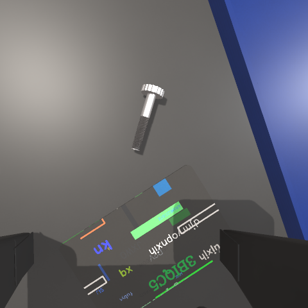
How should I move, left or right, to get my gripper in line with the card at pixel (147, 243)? Right.
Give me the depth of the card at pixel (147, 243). Roughly 124 mm.
